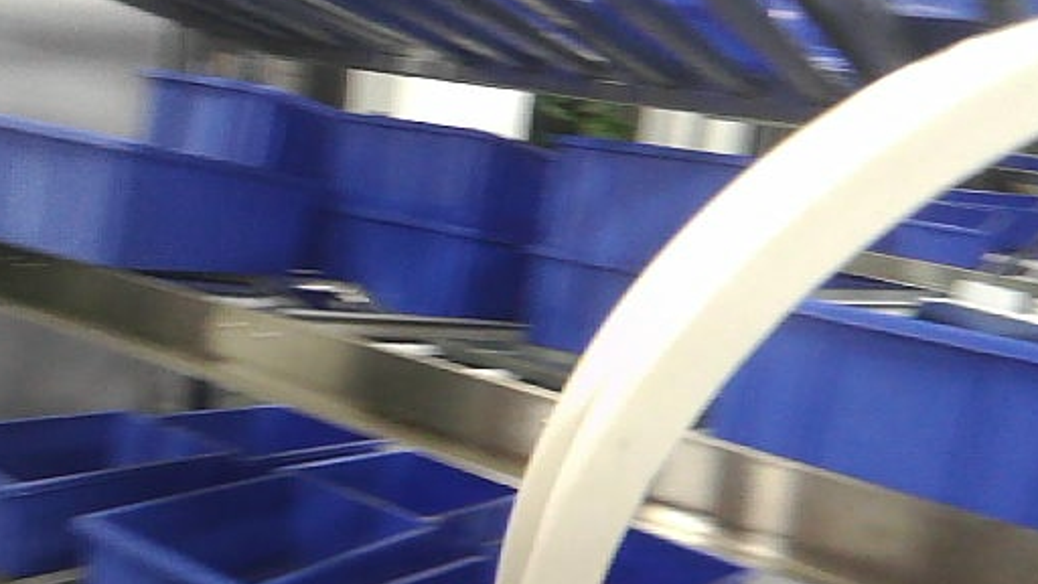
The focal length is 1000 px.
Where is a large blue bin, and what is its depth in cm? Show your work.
Pixel: (71, 193)
Endpoints: (108, 263), (133, 142)
Size in pixels = √((133 - 108)² + (263 - 142)²) = 124 px
Actual size ≈ 17.3 cm
Distance = focal length · actual size / size in pixels = 1000 · 17.3 / 124 = 139.5 cm
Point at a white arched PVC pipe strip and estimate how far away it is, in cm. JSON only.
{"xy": [927, 126], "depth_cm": 8.3}
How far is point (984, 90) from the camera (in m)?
0.083
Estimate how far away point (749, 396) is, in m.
0.942
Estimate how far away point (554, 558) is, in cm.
9.0
